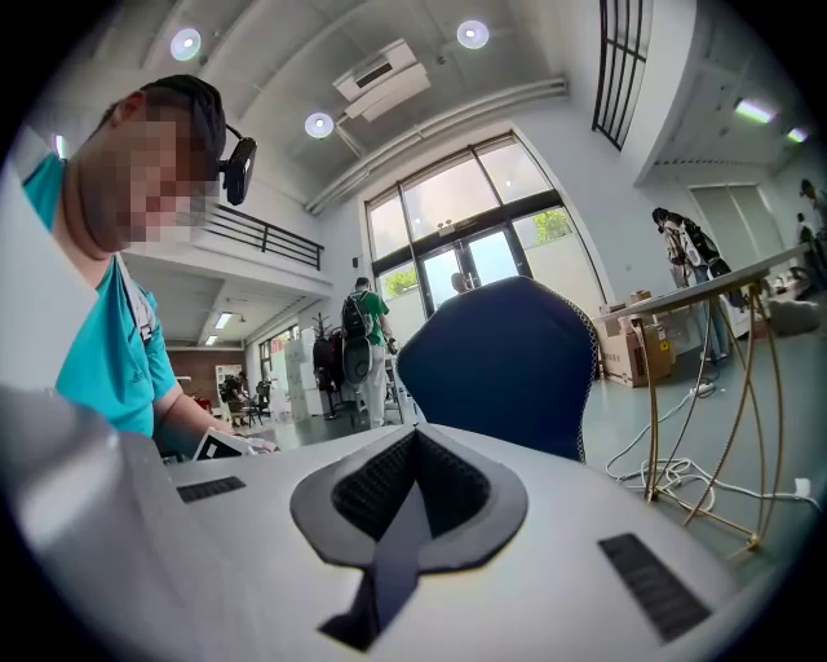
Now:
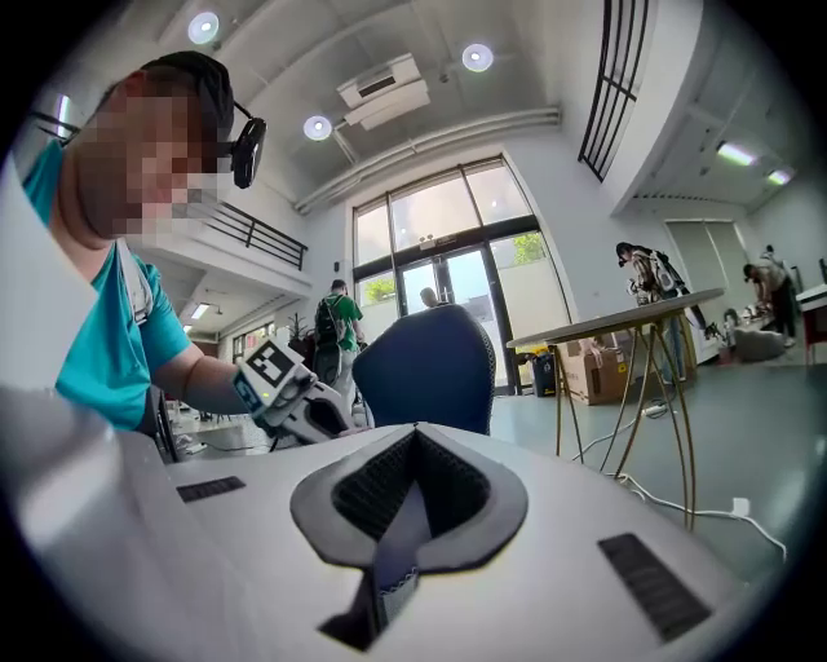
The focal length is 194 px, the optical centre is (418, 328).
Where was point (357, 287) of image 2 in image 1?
[377, 282]
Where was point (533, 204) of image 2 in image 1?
[552, 178]
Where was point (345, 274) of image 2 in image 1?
[365, 269]
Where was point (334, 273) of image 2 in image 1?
[353, 269]
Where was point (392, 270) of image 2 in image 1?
[412, 261]
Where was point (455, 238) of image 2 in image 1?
[475, 221]
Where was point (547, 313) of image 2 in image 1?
[579, 292]
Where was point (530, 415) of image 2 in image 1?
hidden
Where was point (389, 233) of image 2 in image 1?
[405, 223]
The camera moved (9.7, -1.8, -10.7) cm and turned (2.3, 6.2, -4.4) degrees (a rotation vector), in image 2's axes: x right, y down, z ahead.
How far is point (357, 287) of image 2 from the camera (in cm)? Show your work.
Same point in image 1: (377, 282)
Lens distortion: small
Corrected for the turn = (377, 282) rotated by (-2.3, -6.2, 4.4) degrees = (358, 285)
Disparity in y = 285 - 287 = -2 px, too small to triangulate
Estimated depth ~ 383.6 cm
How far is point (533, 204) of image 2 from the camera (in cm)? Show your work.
Same point in image 1: (552, 178)
Lens distortion: too large to triangulate
Estimated depth ~ 268.0 cm
